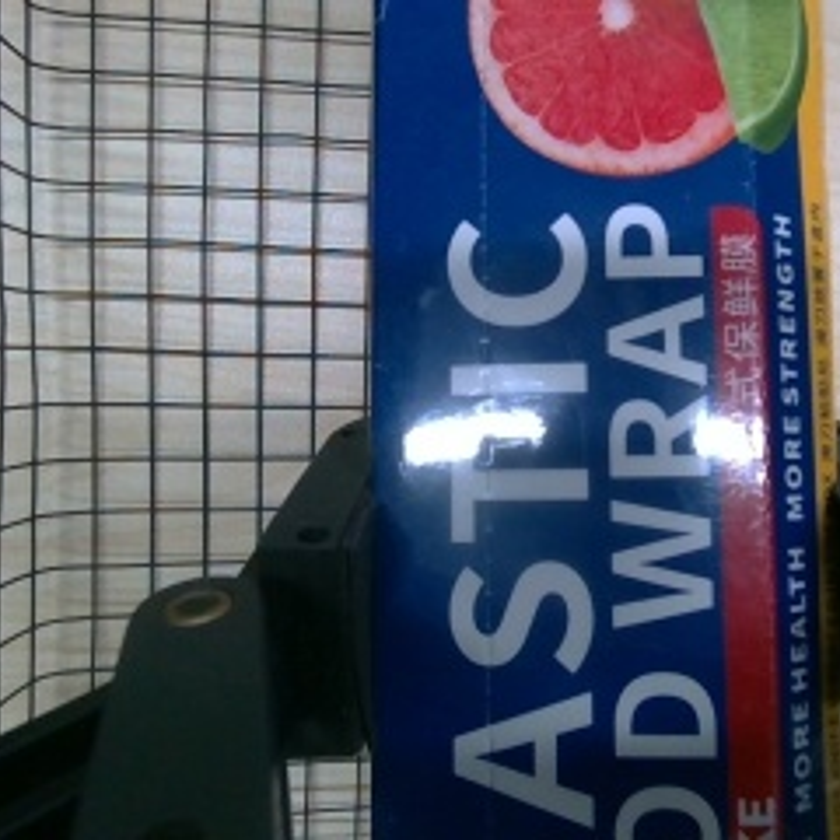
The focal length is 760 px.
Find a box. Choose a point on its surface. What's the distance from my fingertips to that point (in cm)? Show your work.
Where the fingertips would meet: pixel (587, 463), depth: about 11.2 cm
Box: pixel (603, 341), depth: about 8.1 cm
Forward = object depth - fingertip depth = 8.1 - 11.2 = -3.1 cm
Right of the fingertips: about -0.1 cm
Down from the fingertips: about -1.5 cm
Distance = sqrt(forward^2 + right^2 + down^2) = sqrt((-3.1)^2 + (-0.1)^2 + (-1.5)^2) = 3.4 cm
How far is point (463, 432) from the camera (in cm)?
8.0
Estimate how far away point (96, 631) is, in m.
0.187
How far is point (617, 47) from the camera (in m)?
0.083
